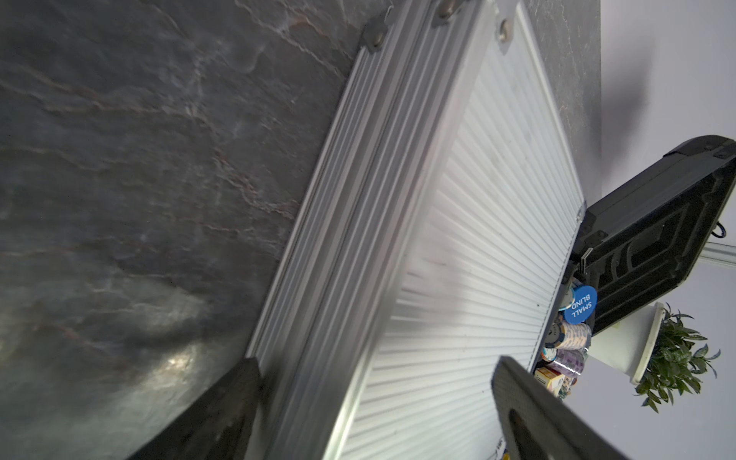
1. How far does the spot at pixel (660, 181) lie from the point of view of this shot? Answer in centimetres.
31.2 centimetres.
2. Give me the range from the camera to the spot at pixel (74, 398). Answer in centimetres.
8.2 centimetres.
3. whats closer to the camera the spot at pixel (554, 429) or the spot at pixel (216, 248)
The spot at pixel (554, 429).
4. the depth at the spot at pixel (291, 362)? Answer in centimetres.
9.2 centimetres.
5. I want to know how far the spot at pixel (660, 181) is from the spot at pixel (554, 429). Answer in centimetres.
40.0 centimetres.
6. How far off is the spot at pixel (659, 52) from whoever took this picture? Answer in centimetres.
36.2 centimetres.
